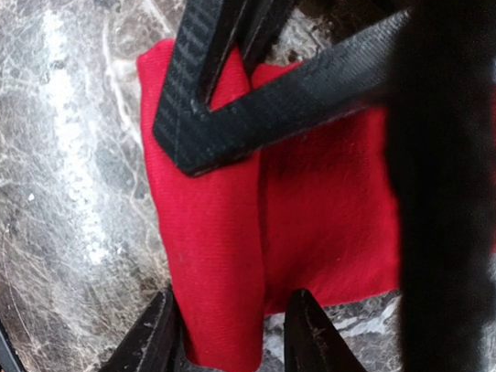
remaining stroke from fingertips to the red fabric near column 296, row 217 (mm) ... 21
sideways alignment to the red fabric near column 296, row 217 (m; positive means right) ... 0.02
